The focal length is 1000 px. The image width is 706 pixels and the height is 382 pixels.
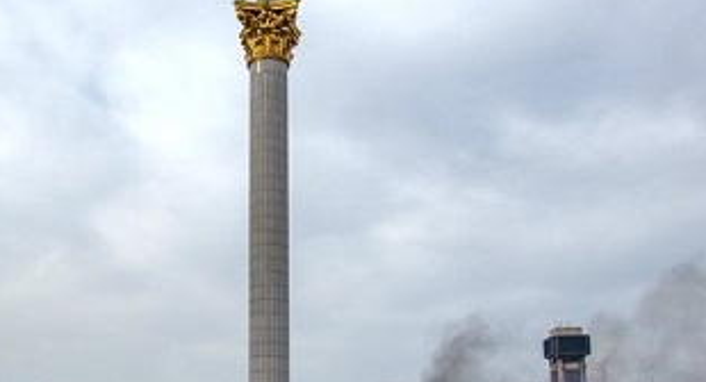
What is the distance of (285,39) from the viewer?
153 ft

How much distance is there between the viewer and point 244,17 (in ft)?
154

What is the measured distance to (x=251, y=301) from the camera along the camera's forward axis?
4398cm

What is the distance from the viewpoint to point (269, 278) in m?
43.9

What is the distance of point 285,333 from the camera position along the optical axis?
143 feet
